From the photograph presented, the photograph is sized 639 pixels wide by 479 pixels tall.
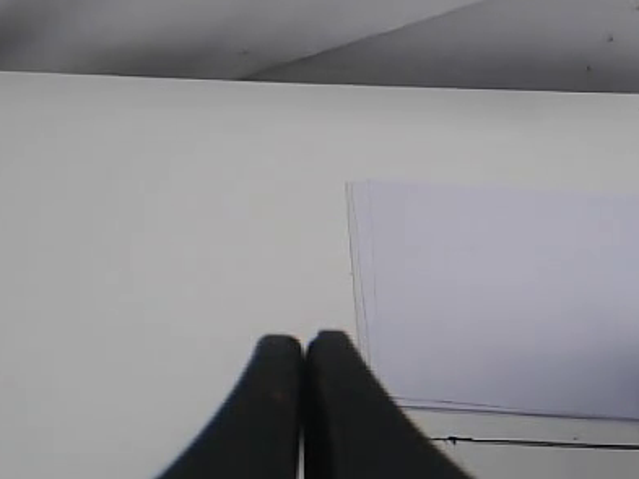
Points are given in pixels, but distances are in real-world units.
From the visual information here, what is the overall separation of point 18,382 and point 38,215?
0.14 meters

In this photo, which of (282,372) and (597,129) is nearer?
(282,372)

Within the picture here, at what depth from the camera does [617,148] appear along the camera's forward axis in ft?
2.04

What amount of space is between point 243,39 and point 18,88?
0.605 ft

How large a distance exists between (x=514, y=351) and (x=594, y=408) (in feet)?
0.16

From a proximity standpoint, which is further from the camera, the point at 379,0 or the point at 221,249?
the point at 379,0

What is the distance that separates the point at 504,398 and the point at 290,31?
0.37 m

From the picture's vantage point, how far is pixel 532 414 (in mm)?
387

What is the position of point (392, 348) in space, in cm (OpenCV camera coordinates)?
(3.8, 5.6, 41.6)

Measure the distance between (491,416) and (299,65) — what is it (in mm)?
383

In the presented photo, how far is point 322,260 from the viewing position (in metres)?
0.47

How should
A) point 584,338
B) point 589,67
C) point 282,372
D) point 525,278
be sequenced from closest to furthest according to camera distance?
point 282,372 < point 584,338 < point 525,278 < point 589,67

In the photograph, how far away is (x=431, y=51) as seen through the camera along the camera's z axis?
0.68 meters

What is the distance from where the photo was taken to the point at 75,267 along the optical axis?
451 mm

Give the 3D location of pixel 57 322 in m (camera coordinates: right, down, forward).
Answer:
(-0.135, 0.043, 0.412)

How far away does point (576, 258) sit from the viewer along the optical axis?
49.5 centimetres

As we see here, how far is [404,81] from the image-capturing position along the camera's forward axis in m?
0.69

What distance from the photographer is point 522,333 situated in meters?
0.43

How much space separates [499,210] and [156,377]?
0.863 feet

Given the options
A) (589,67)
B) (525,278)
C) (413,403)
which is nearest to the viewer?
(413,403)

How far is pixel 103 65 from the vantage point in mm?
656

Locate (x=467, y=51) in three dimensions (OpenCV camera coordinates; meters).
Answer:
(0.125, -0.160, 0.678)

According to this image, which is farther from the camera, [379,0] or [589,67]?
[589,67]
